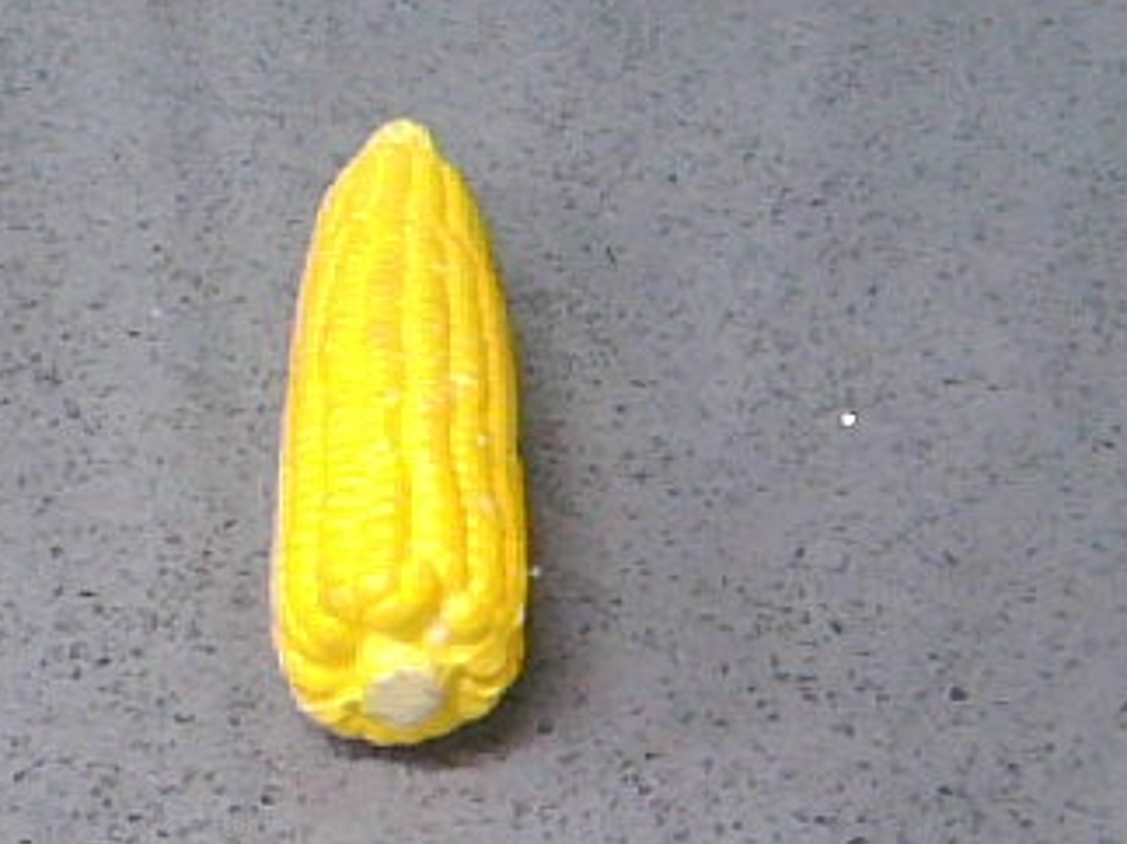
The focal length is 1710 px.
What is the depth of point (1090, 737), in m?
0.332
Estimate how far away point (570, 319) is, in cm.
41.1
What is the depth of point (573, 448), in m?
0.382
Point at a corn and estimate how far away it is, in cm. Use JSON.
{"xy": [402, 570], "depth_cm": 29.5}
